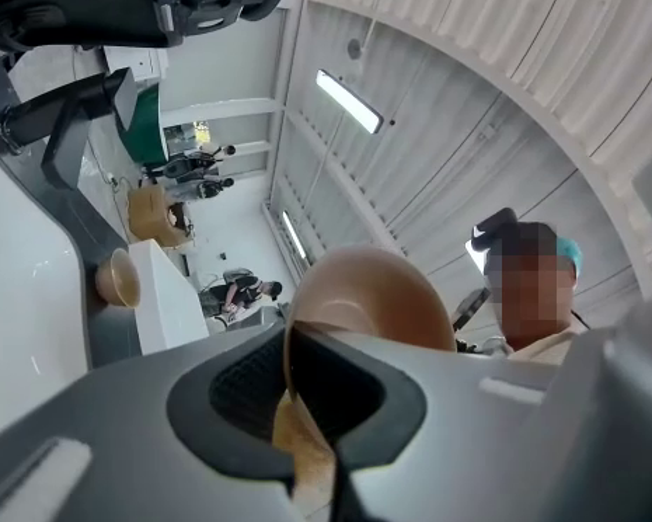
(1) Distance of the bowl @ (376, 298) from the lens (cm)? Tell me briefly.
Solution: The bowl @ (376, 298) sits 15.8 centimeters from the camera.
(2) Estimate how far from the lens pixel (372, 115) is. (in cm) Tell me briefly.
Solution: Pixel (372, 115) sits 165.6 centimeters from the camera.
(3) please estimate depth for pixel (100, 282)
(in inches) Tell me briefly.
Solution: From the viewpoint of this photo, pixel (100, 282) is 9.2 inches away.
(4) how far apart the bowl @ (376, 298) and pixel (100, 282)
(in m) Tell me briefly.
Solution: The straight-line distance between the bowl @ (376, 298) and pixel (100, 282) is 0.407 meters.
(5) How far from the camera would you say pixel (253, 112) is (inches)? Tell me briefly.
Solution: The camera sees pixel (253, 112) at a depth of 112.1 inches.
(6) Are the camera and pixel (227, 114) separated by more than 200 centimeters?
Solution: yes
